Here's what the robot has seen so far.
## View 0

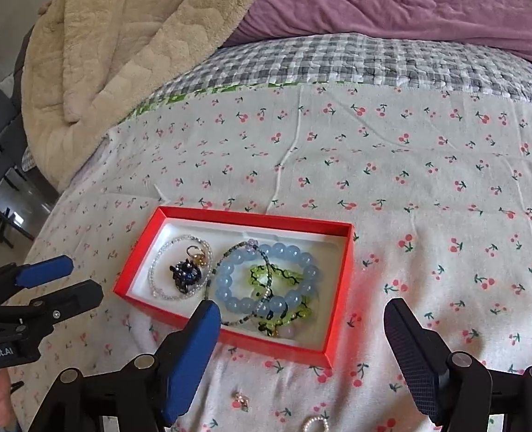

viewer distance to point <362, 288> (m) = 0.210
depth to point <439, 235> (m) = 0.210
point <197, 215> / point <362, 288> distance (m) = 0.150
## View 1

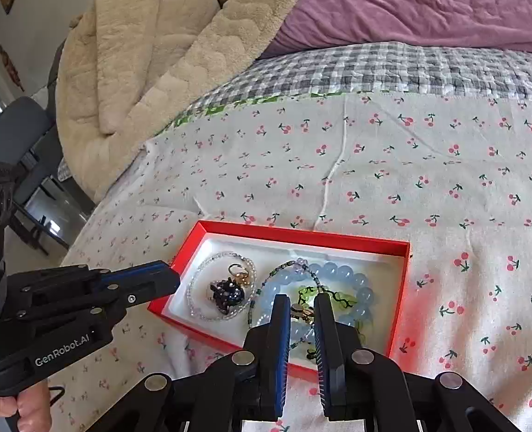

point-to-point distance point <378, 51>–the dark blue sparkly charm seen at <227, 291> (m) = 0.438
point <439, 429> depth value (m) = 0.046
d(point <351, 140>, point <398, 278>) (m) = 0.205
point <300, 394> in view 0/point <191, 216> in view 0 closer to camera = point <300, 394> in view 0
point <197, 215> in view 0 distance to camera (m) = 0.244
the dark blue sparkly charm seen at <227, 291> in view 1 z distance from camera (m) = 0.197
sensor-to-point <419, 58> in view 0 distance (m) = 0.338
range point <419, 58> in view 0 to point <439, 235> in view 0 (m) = 0.298
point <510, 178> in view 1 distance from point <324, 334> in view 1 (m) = 0.235
